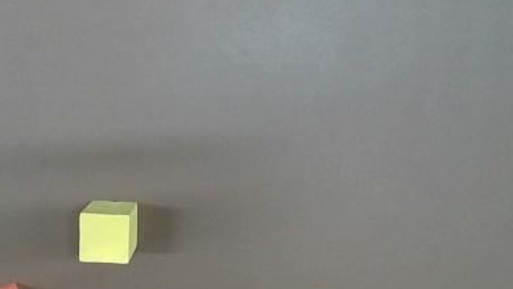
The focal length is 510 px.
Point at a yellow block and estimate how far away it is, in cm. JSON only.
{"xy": [108, 221], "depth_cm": 59.6}
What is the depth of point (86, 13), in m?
0.64
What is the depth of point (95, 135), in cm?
65.1
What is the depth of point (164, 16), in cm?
63.5
